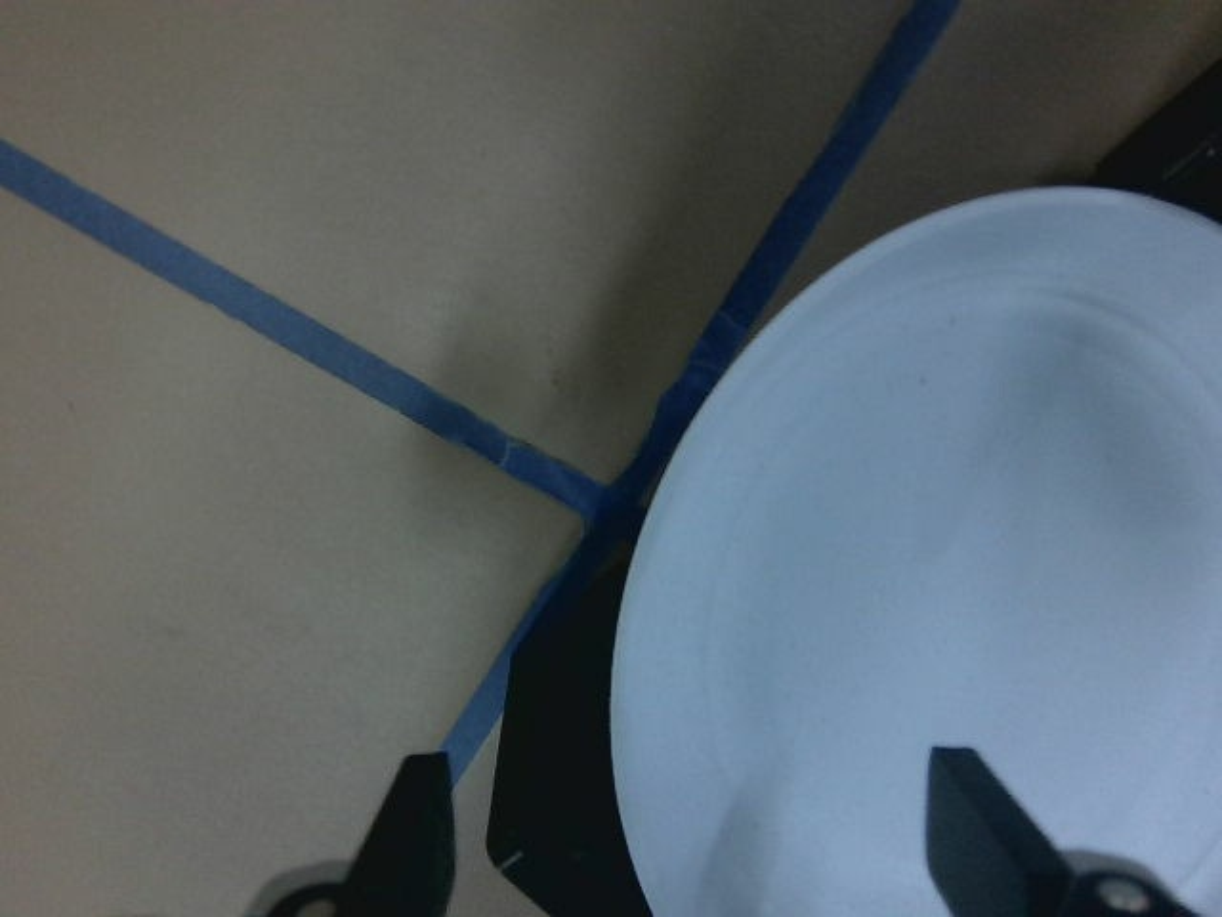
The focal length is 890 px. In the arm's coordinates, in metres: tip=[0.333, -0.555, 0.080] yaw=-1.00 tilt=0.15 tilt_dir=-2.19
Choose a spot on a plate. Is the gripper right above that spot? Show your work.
Plate: at (955, 572)
Spot straight below the gripper: (670, 710)
Error right in the picture ≈ 0.072 m
Error up in the picture ≈ 0.016 m
Picture right, in the arm's axes = (cos(yaw), sin(yaw)) = (cos(-1.00), sin(-1.00)) = (0.540, -0.841)
Picture up, in the arm's axes = (-sin(yaw), cos(yaw)) = (0.841, 0.540)
Move = error right × picture right + error up × picture up = 0.072 × (0.540, -0.841) + 0.016 × (0.841, 0.540) = (0.052, -0.052) m
New position = tip + move = (0.333, -0.555) + (0.052, -0.052) = (0.385, -0.607) m
Length of the move = √(0.052² + (-0.052)²) = 0.074 m
Lined up (within 0.02 m)? 0.074 ≥ 0.02, so no
